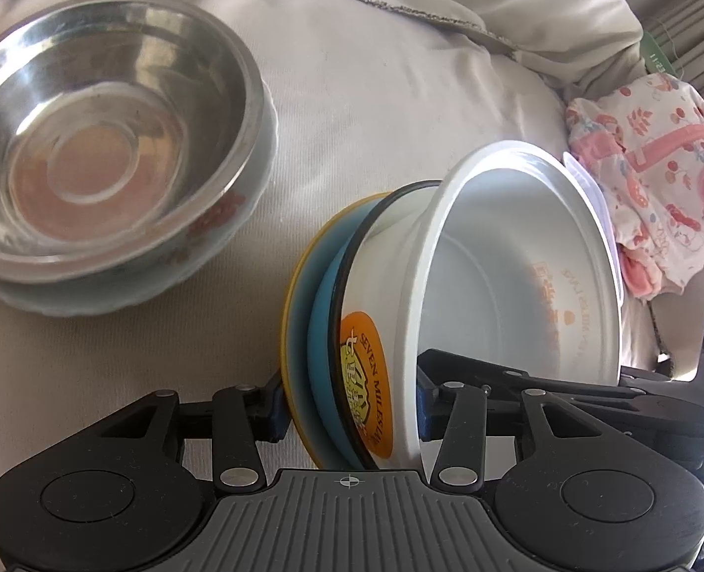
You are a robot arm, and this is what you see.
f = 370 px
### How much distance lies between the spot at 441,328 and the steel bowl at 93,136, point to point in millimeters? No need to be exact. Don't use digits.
Two hundred fourteen millimetres.

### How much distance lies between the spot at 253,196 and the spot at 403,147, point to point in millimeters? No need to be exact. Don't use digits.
One hundred fifty-seven millimetres.

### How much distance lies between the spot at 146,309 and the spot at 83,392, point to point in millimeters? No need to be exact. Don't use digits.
Fifty-three millimetres.

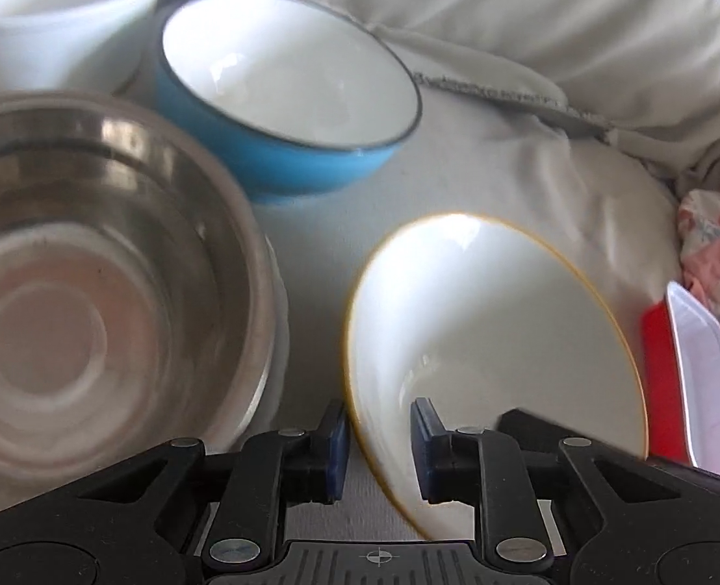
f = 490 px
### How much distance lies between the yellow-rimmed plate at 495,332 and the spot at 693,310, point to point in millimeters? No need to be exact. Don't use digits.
Two hundred seventy-nine millimetres.

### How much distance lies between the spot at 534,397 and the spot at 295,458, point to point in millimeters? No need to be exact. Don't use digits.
One hundred thirty-four millimetres.

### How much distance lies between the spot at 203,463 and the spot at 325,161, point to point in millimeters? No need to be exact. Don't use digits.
One hundred thirty-eight millimetres.

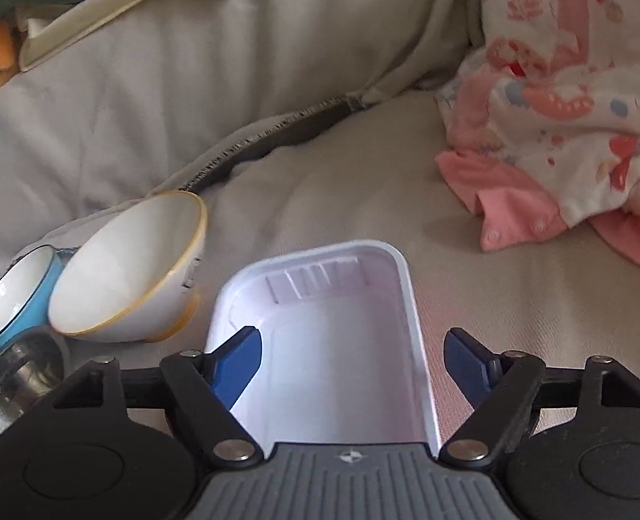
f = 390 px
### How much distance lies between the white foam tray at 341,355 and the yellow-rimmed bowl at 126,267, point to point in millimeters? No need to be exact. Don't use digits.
Two hundred sixteen millimetres.

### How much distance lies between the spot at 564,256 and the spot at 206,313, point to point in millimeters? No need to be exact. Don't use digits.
Two hundred fifty-nine millimetres.

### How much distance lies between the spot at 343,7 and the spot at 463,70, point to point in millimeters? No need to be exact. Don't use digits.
One hundred eighty-three millimetres.

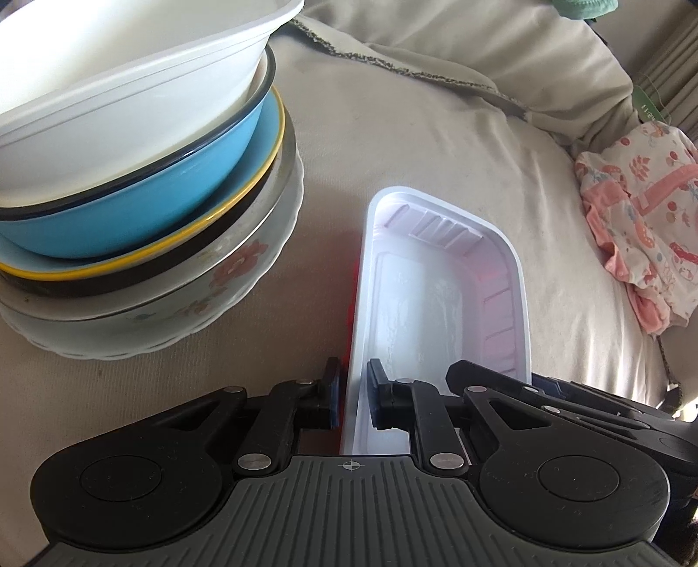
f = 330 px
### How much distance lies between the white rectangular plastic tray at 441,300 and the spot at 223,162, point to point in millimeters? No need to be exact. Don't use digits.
One hundred forty-eight millimetres.

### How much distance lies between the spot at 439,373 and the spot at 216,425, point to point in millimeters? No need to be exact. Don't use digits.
One hundred thirty-seven millimetres.

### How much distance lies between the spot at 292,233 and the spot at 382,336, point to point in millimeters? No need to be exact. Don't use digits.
Seventy-eight millimetres.

